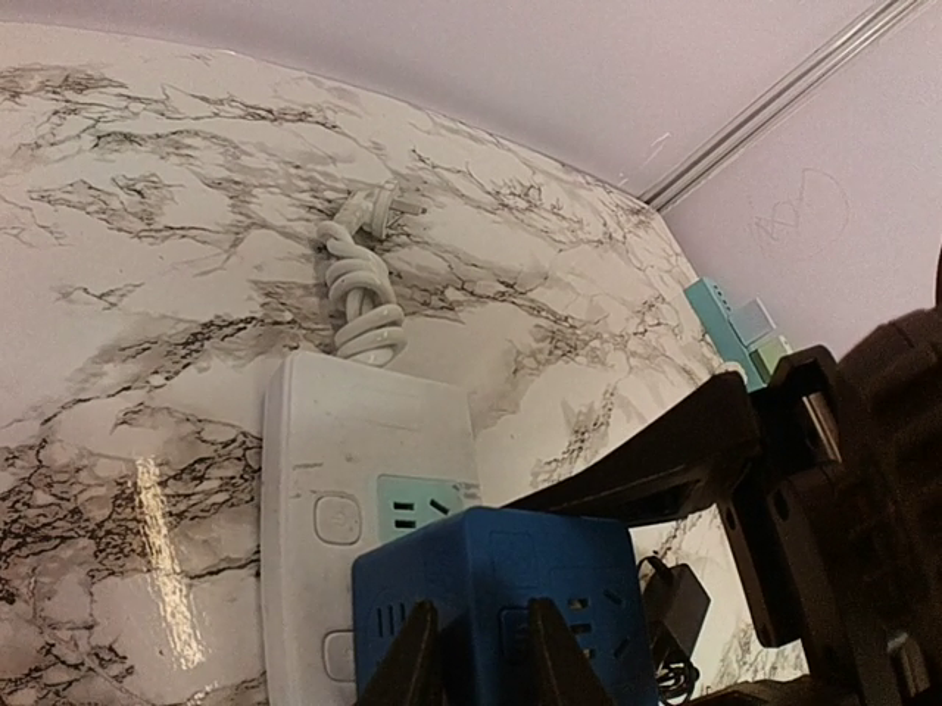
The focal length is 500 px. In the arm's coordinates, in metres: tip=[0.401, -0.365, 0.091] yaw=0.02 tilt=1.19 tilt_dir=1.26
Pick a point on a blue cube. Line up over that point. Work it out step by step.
Blue cube: pixel (479, 562)
Where the gripper would land: (485, 621)
Error right in the picture ≈ -0.004 m
Error up in the picture ≈ 0.011 m
Picture right, in the arm's axes = (cos(yaw), sin(yaw)) = (cos(0.02), sin(0.02)) = (1.000, 0.020)
Picture up, in the arm's axes = (-sin(yaw), cos(yaw)) = (-0.020, 1.000)
Move = error right · picture right + error up · picture up = -0.004 · (1.000, 0.020) + 0.011 · (-0.020, 1.000) = (-0.004, 0.011) m
New position = tip + move = (0.401, -0.365) + (-0.004, 0.011) = (0.397, -0.354) m
Length of the move = √((-0.004)² + 0.011²) = 0.012 m
Already lined up (within 0.02 m)? 0.012 < 0.02, so yes
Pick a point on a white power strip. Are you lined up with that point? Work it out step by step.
White power strip: pixel (348, 425)
Where the gripper would land: (485, 621)
Error right in the picture ≈ -0.014 m
Error up in the picture ≈ 0.068 m
Picture right, in the arm's axes = (cos(yaw), sin(yaw)) = (cos(0.02), sin(0.02)) = (1.000, 0.020)
Picture up, in the arm's axes = (-sin(yaw), cos(yaw)) = (-0.020, 1.000)
Move = error right · picture right + error up · picture up = -0.014 · (1.000, 0.020) + 0.068 · (-0.020, 1.000) = (-0.015, 0.068) m
New position = tip + move = (0.401, -0.365) + (-0.015, 0.068) = (0.386, -0.297) m
Length of the move = √((-0.015)² + 0.068²) = 0.070 m
Lined up (within 0.02 m)? 0.070 ≥ 0.02, so no
